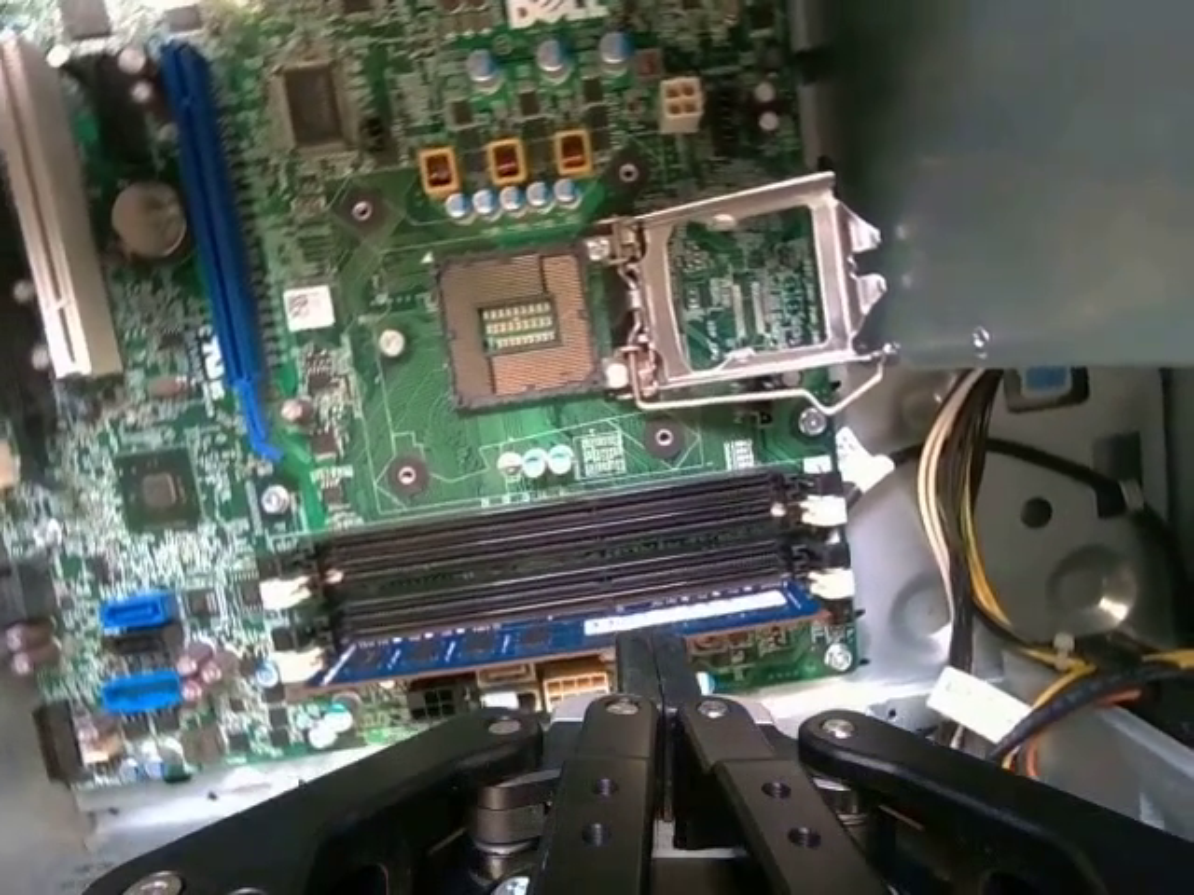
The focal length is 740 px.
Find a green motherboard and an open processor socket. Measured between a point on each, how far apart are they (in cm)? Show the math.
Green motherboard: pixel (392, 401), depth ≈ 21.1 cm
Open processor socket: pixel (513, 327), depth ≈ 20.9 cm
Offset in the image plane ≈ 4.1 cm
Depth offset = 21.1 − 20.9 = 0.2 cm
Distance = √(offset in the image plane² + depth offset²) = √(4.1² + 0.2²) = 4.1 cm
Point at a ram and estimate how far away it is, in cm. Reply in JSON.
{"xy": [560, 640], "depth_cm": 19.2}
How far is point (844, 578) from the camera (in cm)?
20.2
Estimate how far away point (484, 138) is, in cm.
20.3
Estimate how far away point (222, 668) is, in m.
0.218
